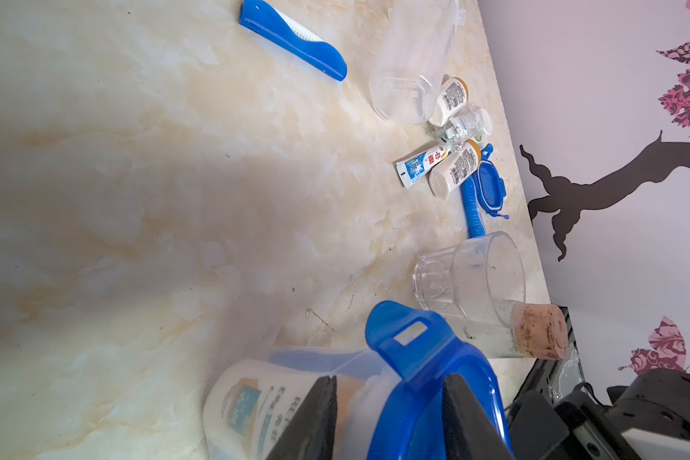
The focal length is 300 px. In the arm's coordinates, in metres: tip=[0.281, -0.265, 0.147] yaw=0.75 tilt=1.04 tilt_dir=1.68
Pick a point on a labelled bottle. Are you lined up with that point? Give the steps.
Labelled bottle: at (250, 409)
Spot straight below the gripper: (386, 394)
Error right in the picture: about -0.008 m
Error up in the picture: about -0.016 m
Picture right, in the arm's axes = (cos(yaw), sin(yaw)) = (cos(0.75), sin(0.75)) = (0.732, 0.682)
Picture up, in the arm's axes = (-sin(yaw), cos(yaw)) = (-0.682, 0.732)
Move = error right * picture right + error up * picture up = -0.008 * (0.732, 0.682) + (-0.016) * (-0.682, 0.732) = (0.005, -0.017) m
New position = tip + move = (0.281, -0.265) + (0.005, -0.017) = (0.286, -0.282) m
Distance to move = sqrt(0.005^2 + (-0.017)^2) = 0.018 m
Lined up (within 0.02 m)? 0.018 < 0.02, so yes
